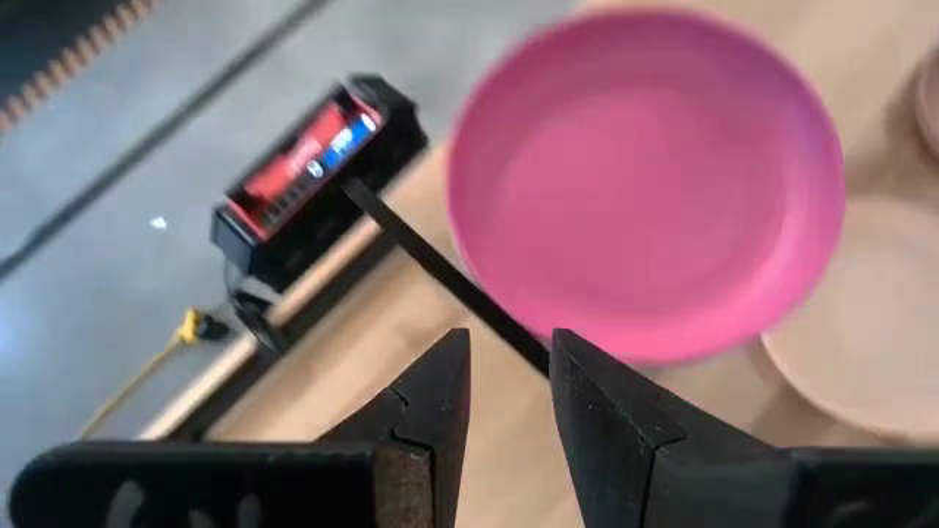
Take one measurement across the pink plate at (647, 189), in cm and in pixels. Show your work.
Actual size ≈ 19.3 cm
Opposite edges: (460, 126), (836, 242)
Size in pixels = √((836 - 460)² + (242 - 126)²) = 393 px
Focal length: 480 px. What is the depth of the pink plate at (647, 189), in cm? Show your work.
Depth = focal length × actual size / size in pixels = 480 × 19.3 / 393 = 23.6 cm
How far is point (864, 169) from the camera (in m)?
0.419
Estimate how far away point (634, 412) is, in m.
0.067
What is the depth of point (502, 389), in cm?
40.3
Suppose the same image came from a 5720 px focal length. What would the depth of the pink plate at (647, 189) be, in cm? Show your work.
Depth = focal length × actual size / size in pixels = 5720 × 19.3 / 393 = 280.9 cm
